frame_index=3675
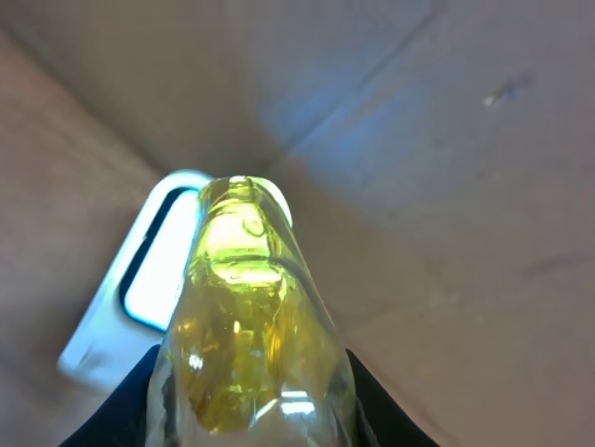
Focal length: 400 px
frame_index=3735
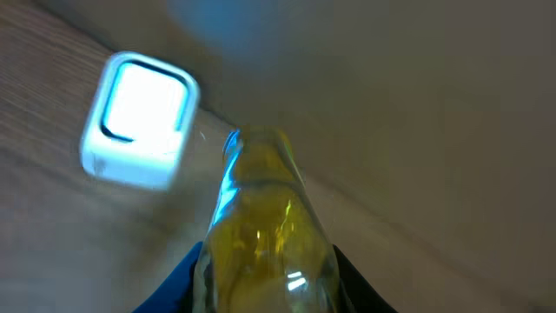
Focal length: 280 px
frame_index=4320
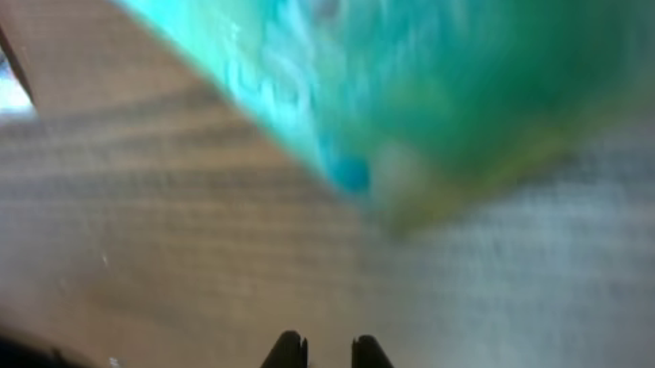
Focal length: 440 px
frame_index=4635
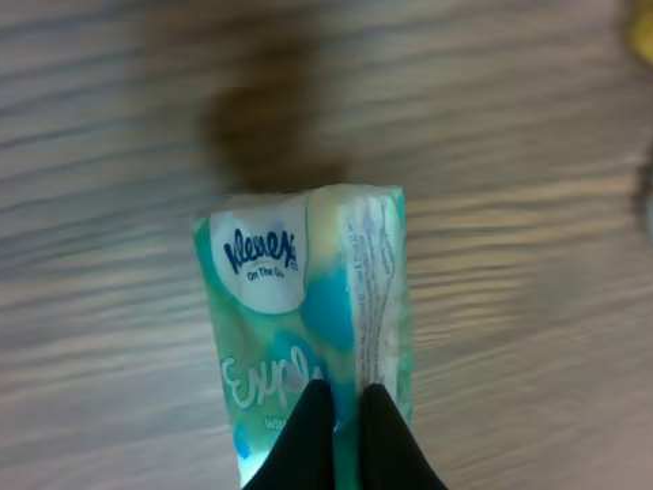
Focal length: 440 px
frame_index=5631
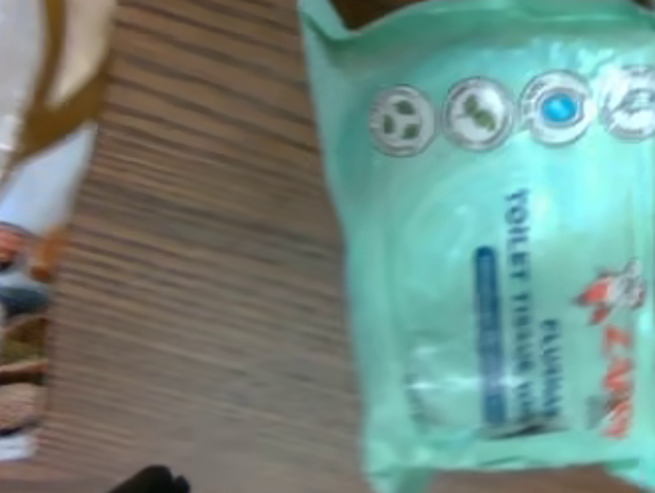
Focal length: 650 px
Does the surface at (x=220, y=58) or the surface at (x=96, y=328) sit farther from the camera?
surface at (x=96, y=328)
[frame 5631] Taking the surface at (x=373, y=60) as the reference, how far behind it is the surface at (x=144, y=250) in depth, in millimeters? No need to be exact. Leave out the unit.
45
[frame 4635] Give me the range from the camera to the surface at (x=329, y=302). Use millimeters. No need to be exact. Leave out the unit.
92
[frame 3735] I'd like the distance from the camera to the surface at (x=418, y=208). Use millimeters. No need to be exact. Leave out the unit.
402
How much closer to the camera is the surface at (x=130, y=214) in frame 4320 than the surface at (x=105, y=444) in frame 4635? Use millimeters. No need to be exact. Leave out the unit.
28
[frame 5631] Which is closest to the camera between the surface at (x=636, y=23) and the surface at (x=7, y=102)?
surface at (x=636, y=23)
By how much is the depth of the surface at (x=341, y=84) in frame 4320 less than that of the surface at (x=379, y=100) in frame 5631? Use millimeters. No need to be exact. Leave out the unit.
35
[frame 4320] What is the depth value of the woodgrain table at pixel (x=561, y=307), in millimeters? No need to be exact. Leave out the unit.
101
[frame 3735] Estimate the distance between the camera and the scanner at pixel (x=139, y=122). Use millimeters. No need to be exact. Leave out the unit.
278
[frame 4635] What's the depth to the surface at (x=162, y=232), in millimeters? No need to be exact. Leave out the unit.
142
